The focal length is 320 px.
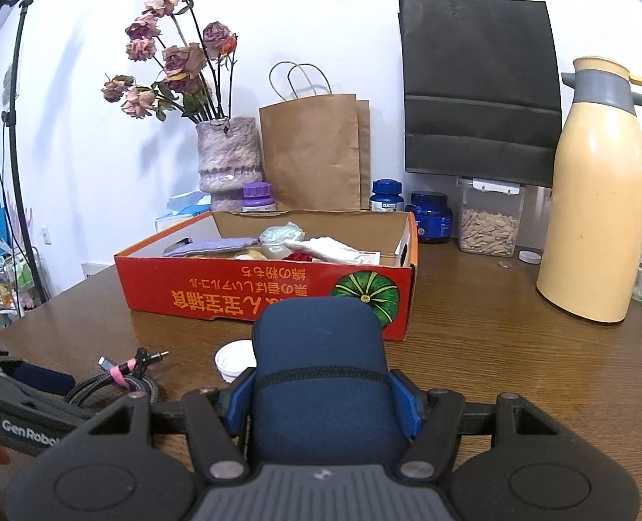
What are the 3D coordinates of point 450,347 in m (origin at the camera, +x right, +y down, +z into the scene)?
(0.114, 0.074, 0.259)

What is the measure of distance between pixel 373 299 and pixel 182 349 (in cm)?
17.7

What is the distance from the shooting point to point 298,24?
55.1 cm

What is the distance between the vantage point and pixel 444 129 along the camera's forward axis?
0.442 metres

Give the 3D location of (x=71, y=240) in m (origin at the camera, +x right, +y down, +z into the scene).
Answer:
(-1.063, -0.120, 1.085)

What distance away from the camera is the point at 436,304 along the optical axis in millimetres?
337

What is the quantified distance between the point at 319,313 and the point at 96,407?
0.200 metres

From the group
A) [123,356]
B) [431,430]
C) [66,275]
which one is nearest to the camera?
[431,430]

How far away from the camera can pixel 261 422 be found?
10.3 centimetres

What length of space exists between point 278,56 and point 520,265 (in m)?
0.617

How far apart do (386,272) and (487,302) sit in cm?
16.8

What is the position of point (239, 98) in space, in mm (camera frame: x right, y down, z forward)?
(-183, -372, 653)

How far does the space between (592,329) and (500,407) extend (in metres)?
0.315

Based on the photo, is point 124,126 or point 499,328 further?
point 124,126

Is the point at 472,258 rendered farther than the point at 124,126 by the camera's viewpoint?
No

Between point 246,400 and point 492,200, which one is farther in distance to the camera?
point 492,200

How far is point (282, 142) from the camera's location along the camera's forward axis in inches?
23.35

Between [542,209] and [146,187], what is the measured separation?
991 millimetres

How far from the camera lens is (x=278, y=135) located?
59.4 centimetres

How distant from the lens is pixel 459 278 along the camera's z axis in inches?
15.69

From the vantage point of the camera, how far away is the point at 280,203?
63.6cm

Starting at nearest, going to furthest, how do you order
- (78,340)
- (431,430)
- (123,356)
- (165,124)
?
(431,430), (123,356), (78,340), (165,124)

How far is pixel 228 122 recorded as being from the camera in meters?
0.556
